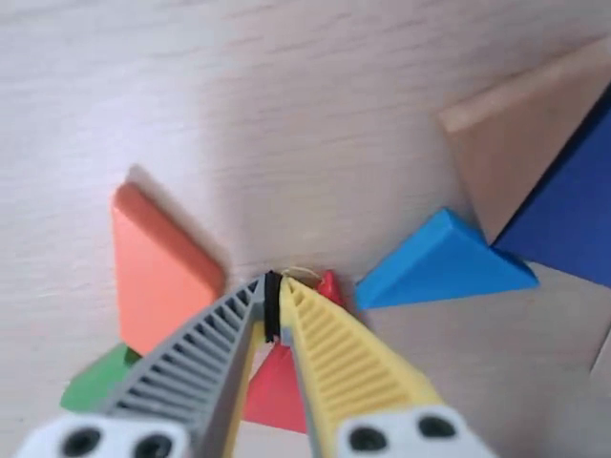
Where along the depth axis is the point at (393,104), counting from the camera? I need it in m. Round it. 0.09 m
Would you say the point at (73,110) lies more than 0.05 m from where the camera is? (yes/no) Yes
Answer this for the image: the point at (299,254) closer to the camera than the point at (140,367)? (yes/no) No
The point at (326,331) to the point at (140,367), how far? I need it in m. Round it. 0.04 m
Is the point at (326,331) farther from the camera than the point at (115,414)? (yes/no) Yes
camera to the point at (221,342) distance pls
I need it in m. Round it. 0.09 m
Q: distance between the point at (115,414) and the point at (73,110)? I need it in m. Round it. 0.06 m
